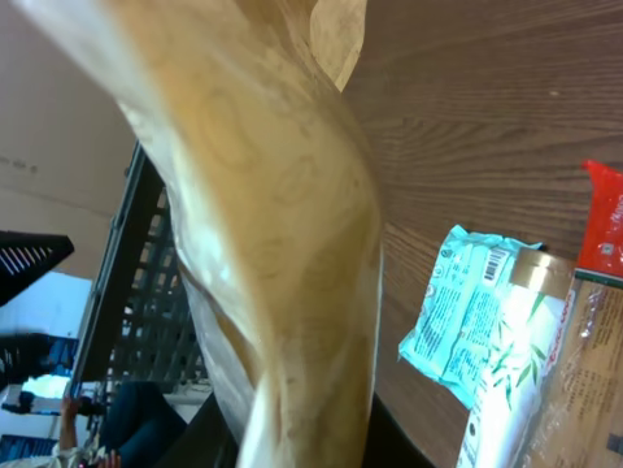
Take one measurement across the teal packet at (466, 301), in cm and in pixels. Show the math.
True span ≈ 12.7 cm
Opposite edges: (433, 379), (495, 234)
Span in pixels = √((495 − 433)² + (379 − 234)²) = 158 px
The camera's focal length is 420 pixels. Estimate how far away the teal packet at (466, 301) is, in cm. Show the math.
Depth = focal length × true span / span in pixels = 420 × 12.7 / 158 = 33.8 cm
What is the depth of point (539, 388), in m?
0.242
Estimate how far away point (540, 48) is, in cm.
36.5
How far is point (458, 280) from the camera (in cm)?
34.6
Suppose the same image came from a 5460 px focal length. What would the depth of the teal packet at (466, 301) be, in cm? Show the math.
Depth = focal length × true span / span in pixels = 5460 × 12.7 / 158 = 438.9 cm
